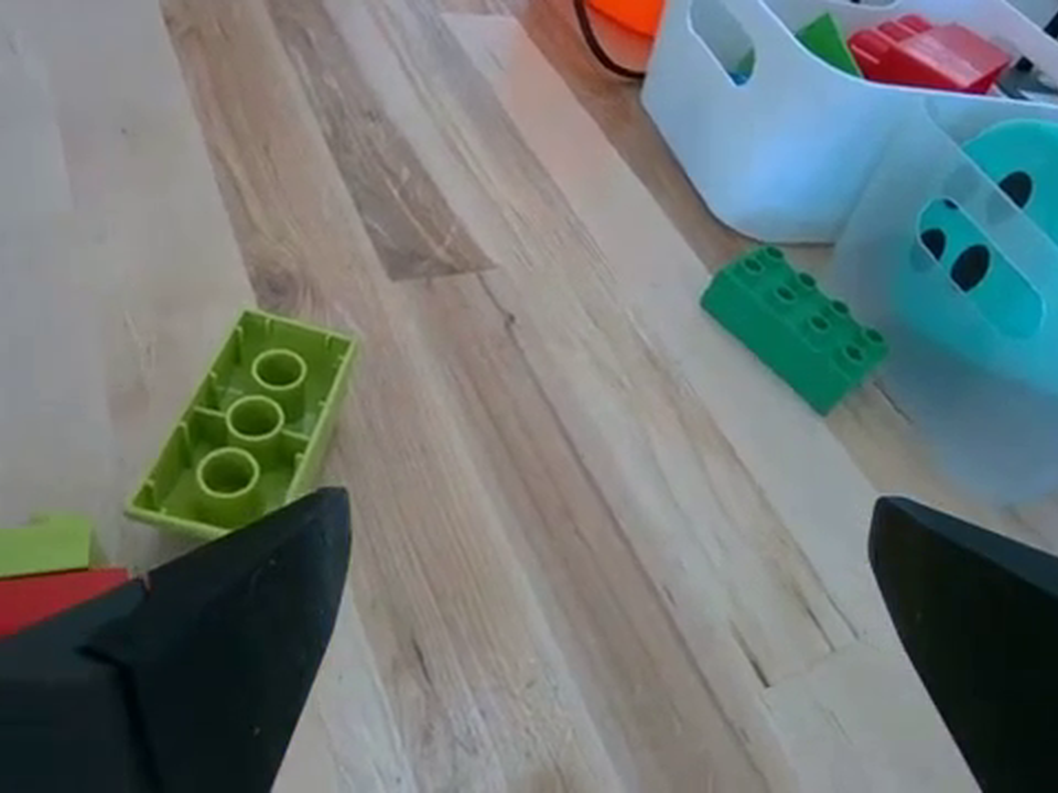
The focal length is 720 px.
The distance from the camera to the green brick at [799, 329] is 10.2 inches.
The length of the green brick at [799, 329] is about 2.5 inches.
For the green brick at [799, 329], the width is 1.4 inches.
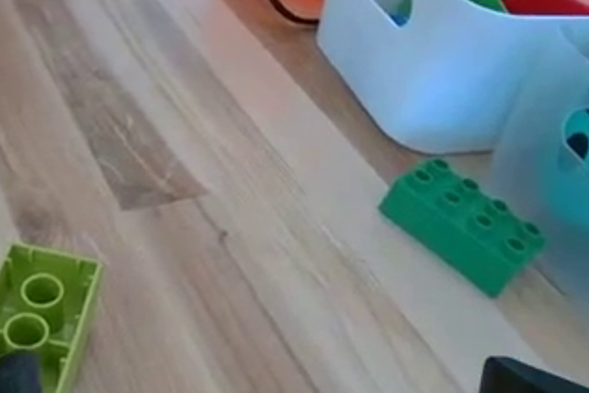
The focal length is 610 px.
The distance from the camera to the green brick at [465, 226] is 10.2 inches.
